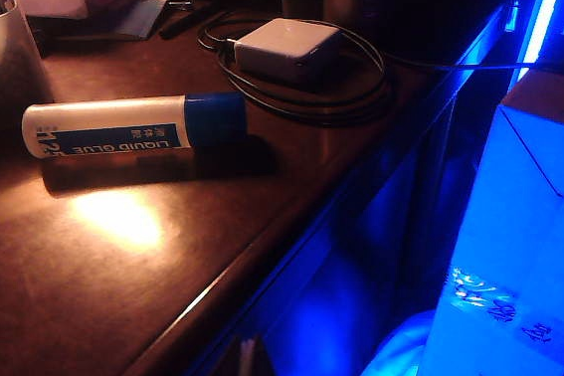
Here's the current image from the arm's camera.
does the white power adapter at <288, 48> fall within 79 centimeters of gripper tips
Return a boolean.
true

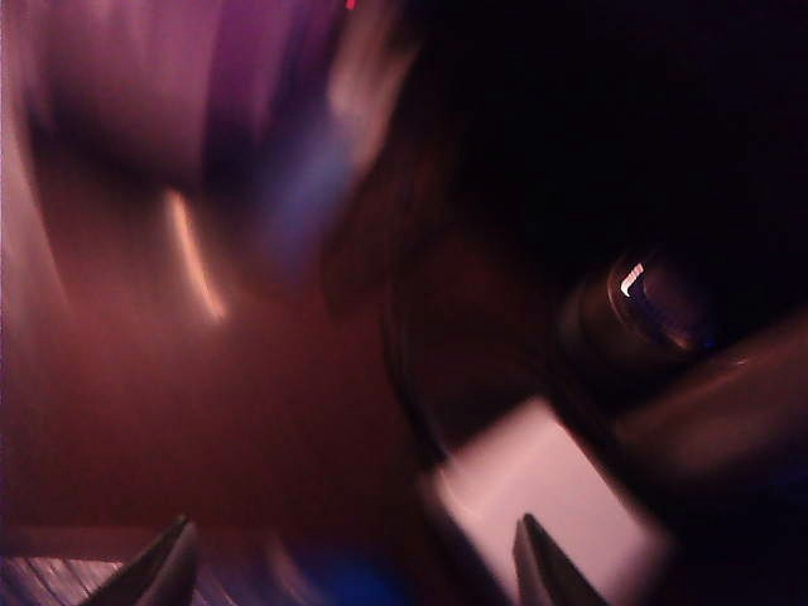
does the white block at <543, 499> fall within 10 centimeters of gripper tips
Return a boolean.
false

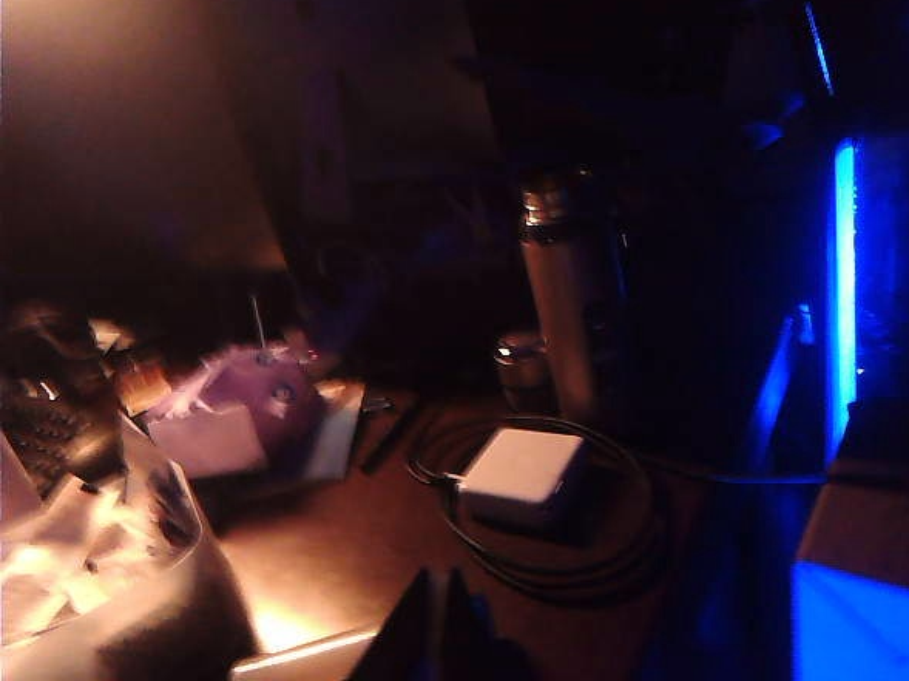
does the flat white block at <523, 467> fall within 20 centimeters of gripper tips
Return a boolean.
false

